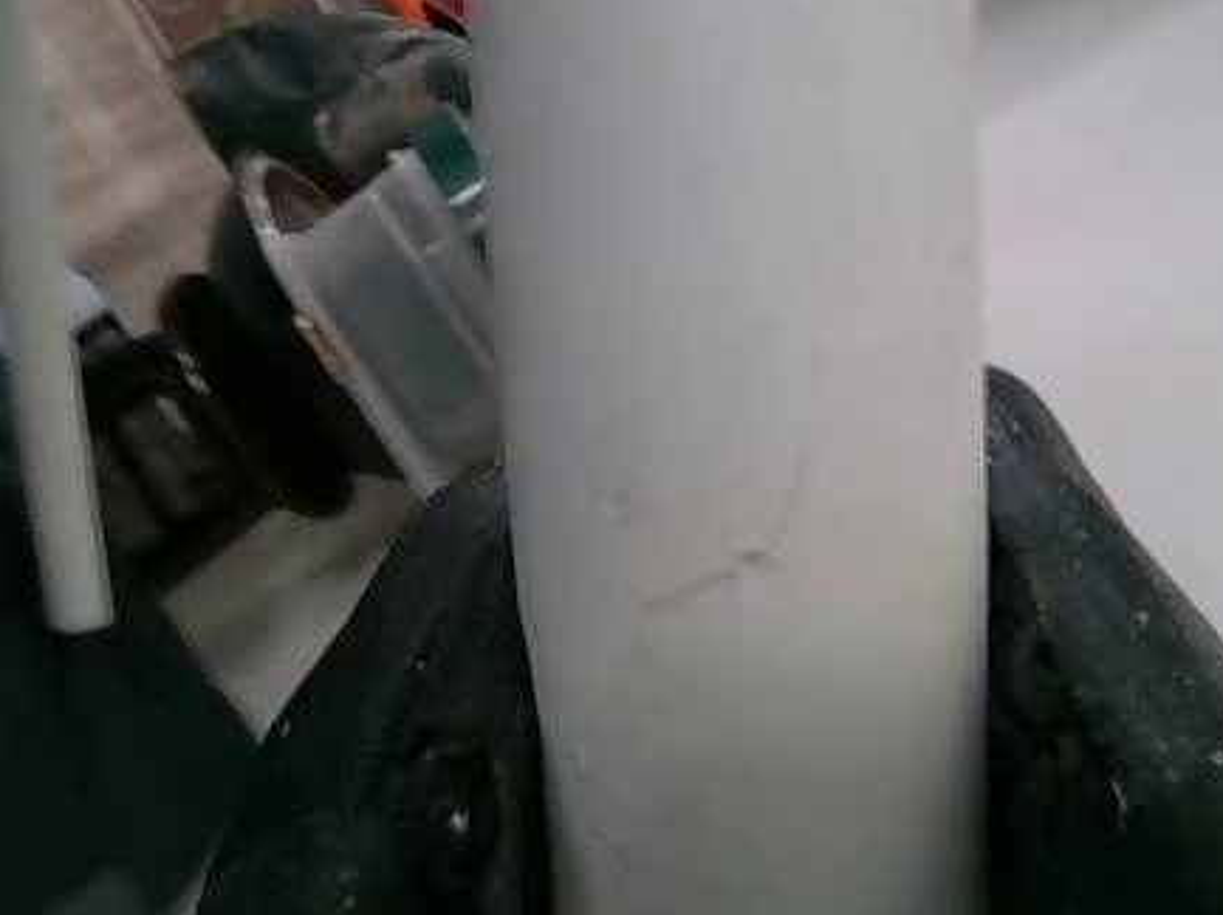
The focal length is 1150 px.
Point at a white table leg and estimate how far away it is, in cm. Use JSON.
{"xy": [718, 238], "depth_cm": 5.8}
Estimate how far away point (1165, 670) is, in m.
0.061
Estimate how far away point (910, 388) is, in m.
0.061
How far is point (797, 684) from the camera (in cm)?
6.0
